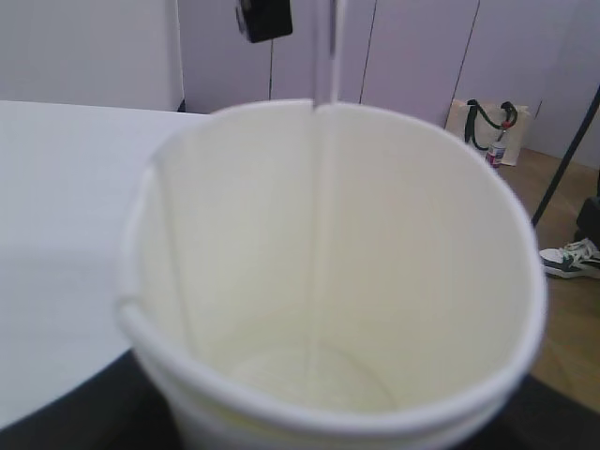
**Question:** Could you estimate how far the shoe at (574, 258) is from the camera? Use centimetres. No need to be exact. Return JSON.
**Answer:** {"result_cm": 140}

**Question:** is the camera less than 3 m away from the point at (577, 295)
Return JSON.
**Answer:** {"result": true}

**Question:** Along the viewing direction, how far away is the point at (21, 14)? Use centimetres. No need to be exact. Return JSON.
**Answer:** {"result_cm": 69}

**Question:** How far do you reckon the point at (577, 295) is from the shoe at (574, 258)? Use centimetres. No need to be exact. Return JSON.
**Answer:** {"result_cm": 15}

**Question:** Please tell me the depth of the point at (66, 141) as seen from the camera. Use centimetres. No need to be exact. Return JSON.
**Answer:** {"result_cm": 41}

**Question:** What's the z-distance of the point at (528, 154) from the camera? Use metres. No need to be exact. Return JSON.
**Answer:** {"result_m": 1.98}

